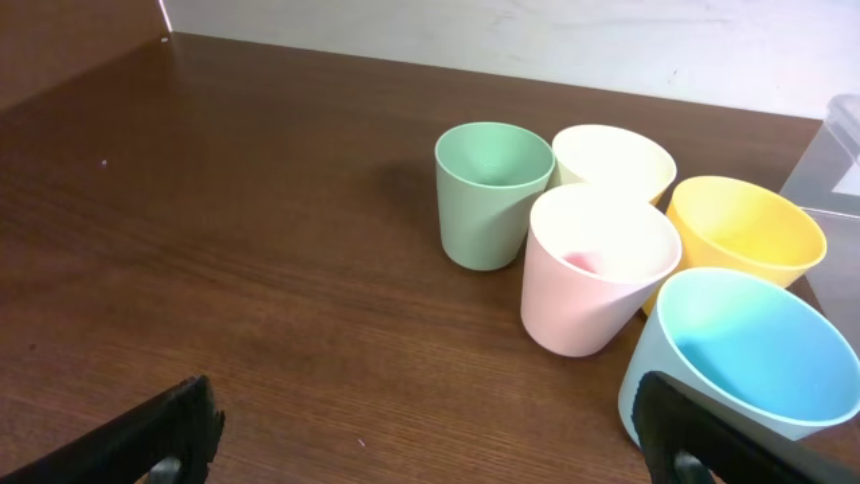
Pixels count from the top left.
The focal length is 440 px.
In which direction, rightward or leftward from the camera, would a sideways sweep of the round blue plastic cup at column 735, row 336 bring it into contact with the green cup at column 493, row 156? -> leftward
The round blue plastic cup at column 735, row 336 is not as close as the soft pink plastic cup at column 605, row 241 to which side edge of the photo, left or right? -> left
Rotate this image 180 degrees: would the round blue plastic cup at column 735, row 336 then appear lower than the green cup at column 493, row 156? -> no
Scanning the photo bottom row first and moving up, which gets encountered earlier, the green cup at column 493, row 156 or the soft pink plastic cup at column 605, row 241? -> the soft pink plastic cup
